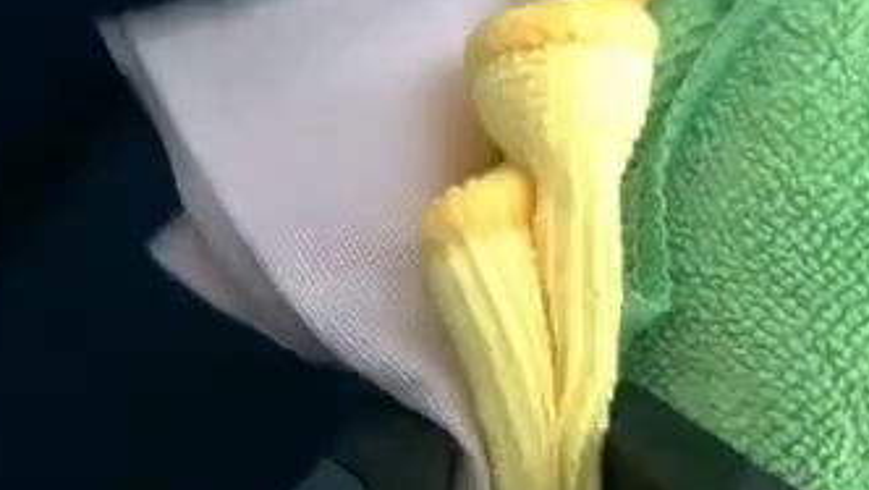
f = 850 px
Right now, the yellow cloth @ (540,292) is 2.7 cm from the gripper tips.
